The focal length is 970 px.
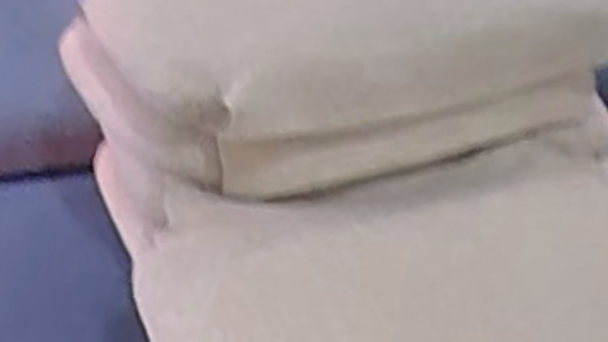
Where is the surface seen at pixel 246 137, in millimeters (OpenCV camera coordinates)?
(-39, -23, 669)

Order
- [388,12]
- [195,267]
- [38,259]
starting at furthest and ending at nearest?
1. [38,259]
2. [388,12]
3. [195,267]

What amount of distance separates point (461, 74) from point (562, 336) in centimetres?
22.5

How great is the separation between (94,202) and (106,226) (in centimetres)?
4.1

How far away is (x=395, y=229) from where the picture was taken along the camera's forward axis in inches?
27.47

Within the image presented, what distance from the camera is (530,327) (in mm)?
646

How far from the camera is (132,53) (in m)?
0.71

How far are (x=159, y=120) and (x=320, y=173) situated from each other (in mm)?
126

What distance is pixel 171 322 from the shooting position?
23.63 inches

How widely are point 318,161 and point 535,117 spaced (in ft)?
0.66

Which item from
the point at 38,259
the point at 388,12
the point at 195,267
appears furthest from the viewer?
the point at 38,259

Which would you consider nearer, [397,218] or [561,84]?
[397,218]

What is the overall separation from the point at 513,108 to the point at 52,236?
16.21 inches

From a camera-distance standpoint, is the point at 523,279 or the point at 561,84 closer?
the point at 523,279

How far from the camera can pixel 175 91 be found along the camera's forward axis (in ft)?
2.19

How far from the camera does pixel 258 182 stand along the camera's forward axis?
2.312ft

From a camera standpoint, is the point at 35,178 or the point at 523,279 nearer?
the point at 523,279

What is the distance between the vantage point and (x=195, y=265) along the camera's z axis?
0.65m

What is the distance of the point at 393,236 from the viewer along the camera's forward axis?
69.2 centimetres

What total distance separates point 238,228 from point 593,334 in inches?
9.94

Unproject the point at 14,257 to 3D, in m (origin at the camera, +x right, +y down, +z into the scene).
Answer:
(-0.252, 0.075, 0.844)

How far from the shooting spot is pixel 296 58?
68.1cm

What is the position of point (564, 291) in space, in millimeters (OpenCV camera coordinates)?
(180, 83, 671)
